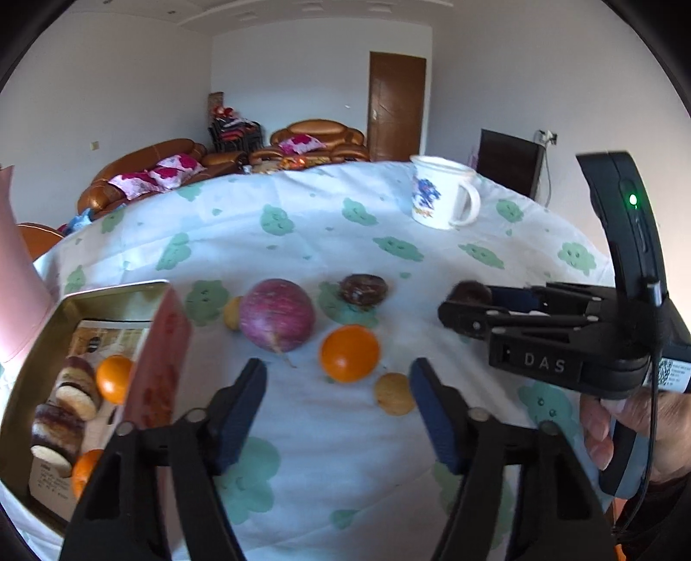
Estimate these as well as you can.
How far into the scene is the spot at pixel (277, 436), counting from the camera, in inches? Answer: about 5.3 in
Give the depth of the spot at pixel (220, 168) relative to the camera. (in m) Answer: about 2.558 m
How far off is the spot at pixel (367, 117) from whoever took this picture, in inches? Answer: about 135.2 in
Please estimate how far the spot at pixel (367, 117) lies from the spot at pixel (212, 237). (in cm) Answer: about 417.5 cm
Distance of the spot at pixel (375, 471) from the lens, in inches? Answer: about 4.7 in
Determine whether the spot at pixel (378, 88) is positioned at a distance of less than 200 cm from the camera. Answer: no
